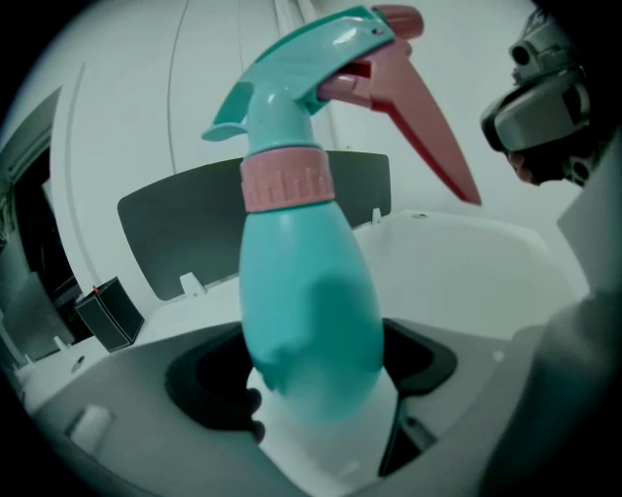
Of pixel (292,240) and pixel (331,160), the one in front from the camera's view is pixel (292,240).
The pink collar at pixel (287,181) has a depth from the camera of 6.5 centimetres.
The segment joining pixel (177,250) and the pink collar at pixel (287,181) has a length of 31.0 centimetres.
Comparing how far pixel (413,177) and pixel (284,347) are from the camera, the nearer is pixel (284,347).
